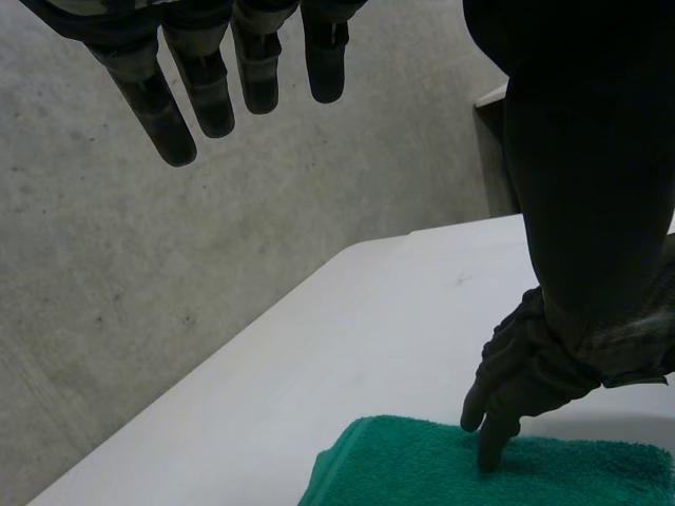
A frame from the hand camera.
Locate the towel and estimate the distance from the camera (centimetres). [422, 464], 30.7 cm
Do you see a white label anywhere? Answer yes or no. No
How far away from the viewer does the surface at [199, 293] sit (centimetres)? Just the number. 71.6
